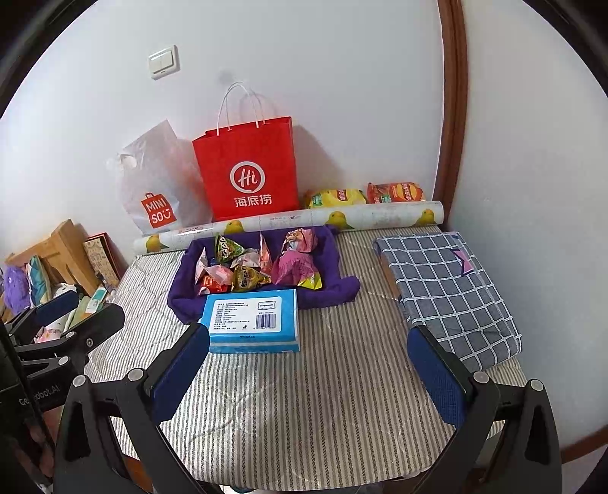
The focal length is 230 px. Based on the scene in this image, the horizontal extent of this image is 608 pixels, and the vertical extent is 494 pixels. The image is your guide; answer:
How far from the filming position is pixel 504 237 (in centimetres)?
43.7

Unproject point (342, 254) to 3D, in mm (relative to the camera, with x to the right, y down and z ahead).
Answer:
(77, -8, 524)

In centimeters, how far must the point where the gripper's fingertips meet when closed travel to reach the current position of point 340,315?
28.6

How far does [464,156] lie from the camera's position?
534mm

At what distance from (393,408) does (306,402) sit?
0.126 metres

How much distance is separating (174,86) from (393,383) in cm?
81.6

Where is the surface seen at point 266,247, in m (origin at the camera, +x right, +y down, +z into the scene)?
(-0.093, -0.024, 0.507)

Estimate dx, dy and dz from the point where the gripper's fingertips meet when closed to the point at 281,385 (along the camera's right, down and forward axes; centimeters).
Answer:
(-4.2, 15.3, 18.2)

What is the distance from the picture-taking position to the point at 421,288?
0.386 metres

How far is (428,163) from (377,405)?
26.84 inches

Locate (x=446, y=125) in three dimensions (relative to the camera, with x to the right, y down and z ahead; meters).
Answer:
(0.411, -0.396, 0.526)

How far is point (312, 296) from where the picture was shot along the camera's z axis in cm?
39.5

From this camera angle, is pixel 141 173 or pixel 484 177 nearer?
pixel 141 173

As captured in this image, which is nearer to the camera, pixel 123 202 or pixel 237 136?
pixel 237 136

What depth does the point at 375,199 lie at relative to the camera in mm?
624

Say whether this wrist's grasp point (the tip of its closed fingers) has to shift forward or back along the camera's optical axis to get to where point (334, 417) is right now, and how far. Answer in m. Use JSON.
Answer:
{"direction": "forward", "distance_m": 0.142}

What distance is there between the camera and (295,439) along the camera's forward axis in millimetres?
249

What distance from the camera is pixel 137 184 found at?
451 millimetres

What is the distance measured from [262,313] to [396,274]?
9.70 inches

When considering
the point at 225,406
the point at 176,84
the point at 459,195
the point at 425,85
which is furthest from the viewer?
the point at 459,195

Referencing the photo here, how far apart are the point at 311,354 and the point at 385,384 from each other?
126 mm

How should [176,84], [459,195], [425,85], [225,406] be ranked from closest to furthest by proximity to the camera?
[225,406]
[176,84]
[425,85]
[459,195]

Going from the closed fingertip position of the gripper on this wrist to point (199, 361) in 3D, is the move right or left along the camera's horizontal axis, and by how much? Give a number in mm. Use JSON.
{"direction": "left", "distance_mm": 53}

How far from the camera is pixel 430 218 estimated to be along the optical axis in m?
0.552

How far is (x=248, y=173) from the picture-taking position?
506 millimetres

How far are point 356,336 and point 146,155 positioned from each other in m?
0.574
